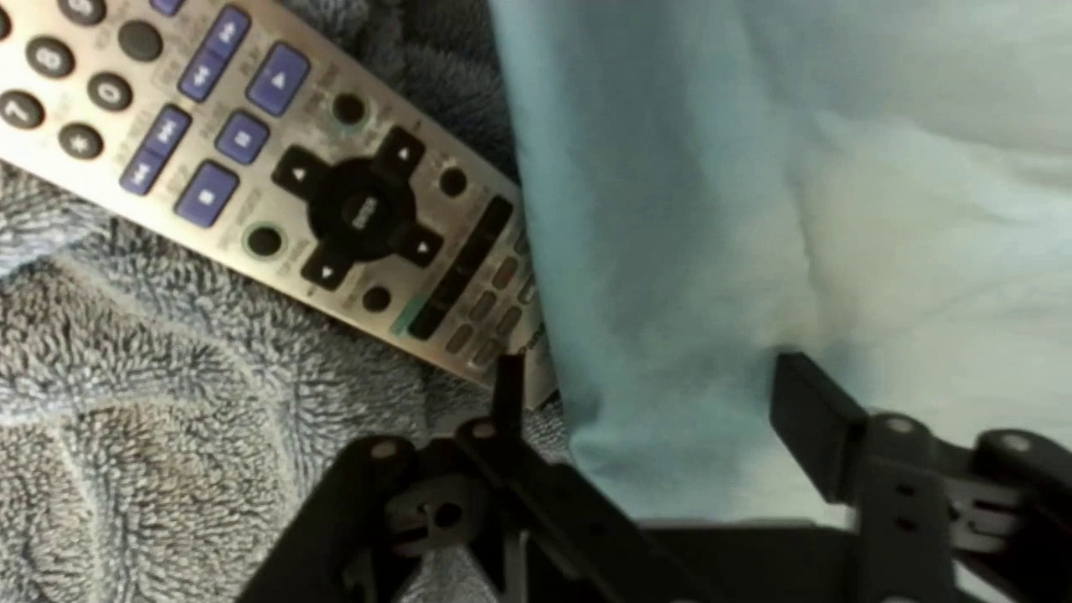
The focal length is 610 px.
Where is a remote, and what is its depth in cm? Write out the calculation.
Position in the image: (277, 201)
Opposite edges: (224, 263), (329, 42)
Size in pixels = sqrt((329 - 224)^2 + (263 - 42)^2) = 245 px
Real size: about 4.9 cm
Distance from the camera = focal length * real size / size in pixels = 610 * 4.9 / 245 = 12.2 cm
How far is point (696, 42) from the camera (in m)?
0.148
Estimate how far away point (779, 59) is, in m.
0.156
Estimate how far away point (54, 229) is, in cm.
11.8
